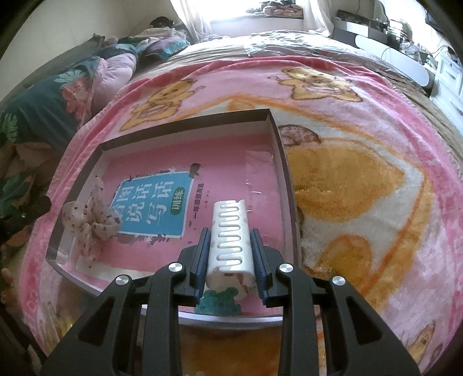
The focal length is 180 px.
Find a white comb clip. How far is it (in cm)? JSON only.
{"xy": [230, 253], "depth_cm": 9.5}
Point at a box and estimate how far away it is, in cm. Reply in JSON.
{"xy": [229, 156], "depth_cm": 21.6}
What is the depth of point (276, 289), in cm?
6.6
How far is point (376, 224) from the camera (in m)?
0.130
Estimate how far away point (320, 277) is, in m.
0.122
